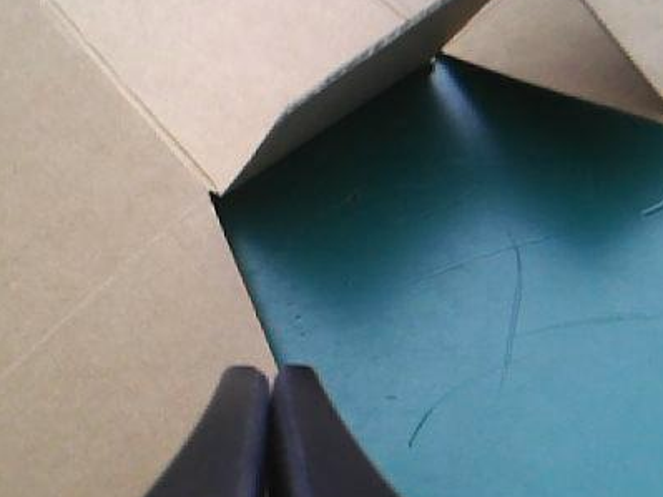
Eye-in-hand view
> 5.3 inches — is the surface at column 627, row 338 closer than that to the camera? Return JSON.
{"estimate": false}
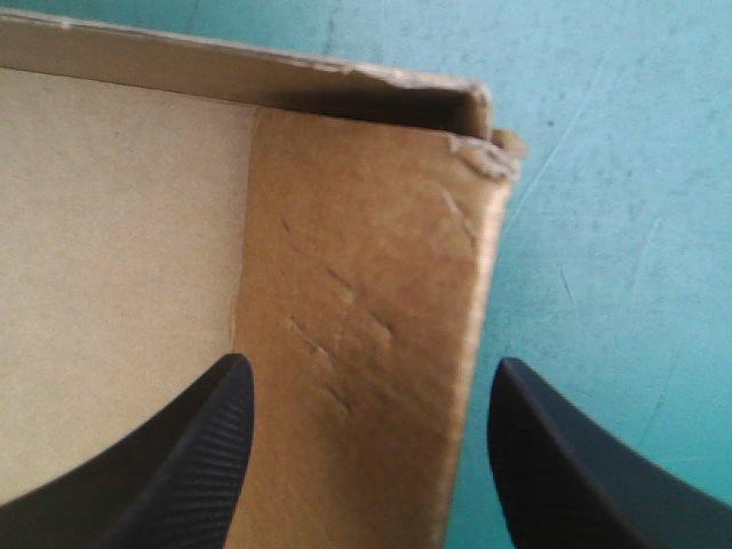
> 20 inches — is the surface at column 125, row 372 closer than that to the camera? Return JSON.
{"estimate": true}
